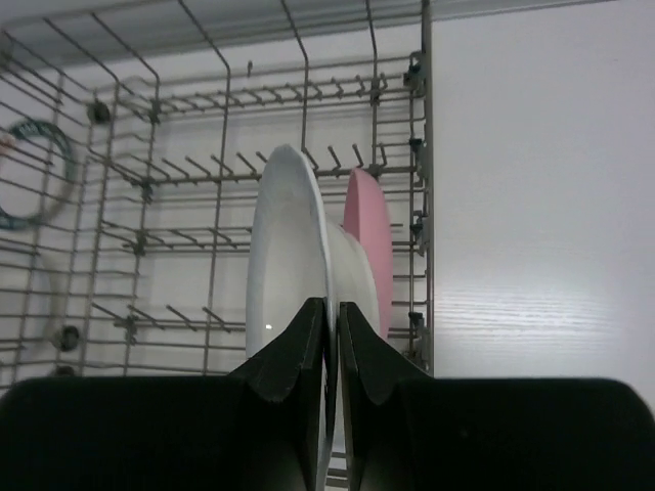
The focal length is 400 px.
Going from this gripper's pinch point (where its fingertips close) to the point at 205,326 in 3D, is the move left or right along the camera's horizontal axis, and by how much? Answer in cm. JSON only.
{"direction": "left", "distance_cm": 16.2}

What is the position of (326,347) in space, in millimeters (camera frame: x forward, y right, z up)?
(123, -2, -30)

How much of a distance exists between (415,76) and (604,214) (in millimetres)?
270

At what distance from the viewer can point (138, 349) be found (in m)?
0.529

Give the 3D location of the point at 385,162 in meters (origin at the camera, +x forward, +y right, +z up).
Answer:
(0.491, 0.061, 0.108)

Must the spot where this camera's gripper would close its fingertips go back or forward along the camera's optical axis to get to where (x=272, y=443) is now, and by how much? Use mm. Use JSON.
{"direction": "back", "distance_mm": 95}

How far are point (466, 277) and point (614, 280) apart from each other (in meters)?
0.153

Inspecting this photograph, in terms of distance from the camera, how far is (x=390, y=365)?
0.085 metres

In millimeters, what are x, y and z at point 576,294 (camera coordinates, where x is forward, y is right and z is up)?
(433, 262, -47)

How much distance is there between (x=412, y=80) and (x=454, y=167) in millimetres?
121

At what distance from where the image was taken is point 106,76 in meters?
0.635

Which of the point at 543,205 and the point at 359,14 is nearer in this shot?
the point at 543,205

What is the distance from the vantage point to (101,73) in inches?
25.12

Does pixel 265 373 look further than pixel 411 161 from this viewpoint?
No

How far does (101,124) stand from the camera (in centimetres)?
61.4

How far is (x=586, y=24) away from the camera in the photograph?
0.488 m

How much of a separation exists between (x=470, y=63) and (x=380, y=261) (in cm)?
36.6

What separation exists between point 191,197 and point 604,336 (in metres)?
0.525

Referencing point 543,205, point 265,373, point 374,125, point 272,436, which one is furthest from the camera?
point 374,125

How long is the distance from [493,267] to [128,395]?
467 mm

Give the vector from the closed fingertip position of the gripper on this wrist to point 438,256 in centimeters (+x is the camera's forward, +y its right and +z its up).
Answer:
(32.3, 12.4, 1.5)

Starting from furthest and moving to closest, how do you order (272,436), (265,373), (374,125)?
(374,125), (265,373), (272,436)

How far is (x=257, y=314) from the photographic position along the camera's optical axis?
245mm

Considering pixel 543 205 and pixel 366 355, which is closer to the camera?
pixel 366 355

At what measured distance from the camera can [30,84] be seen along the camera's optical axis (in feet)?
2.100

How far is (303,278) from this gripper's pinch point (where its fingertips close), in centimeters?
7.1

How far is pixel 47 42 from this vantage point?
25.98 inches
